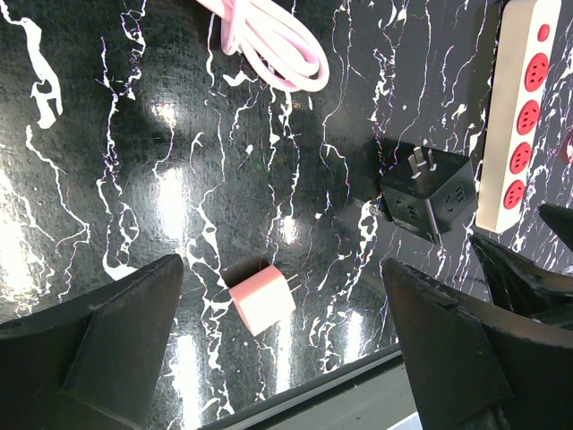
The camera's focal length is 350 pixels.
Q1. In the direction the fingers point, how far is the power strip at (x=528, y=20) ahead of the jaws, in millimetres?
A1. 264 millimetres

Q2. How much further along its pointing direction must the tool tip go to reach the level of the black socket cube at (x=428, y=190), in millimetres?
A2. 123 millimetres

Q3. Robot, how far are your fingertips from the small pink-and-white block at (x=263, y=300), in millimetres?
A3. 133 millimetres

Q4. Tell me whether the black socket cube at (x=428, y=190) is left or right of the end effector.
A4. right

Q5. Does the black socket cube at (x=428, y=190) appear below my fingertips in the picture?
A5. no

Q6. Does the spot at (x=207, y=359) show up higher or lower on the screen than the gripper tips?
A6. lower

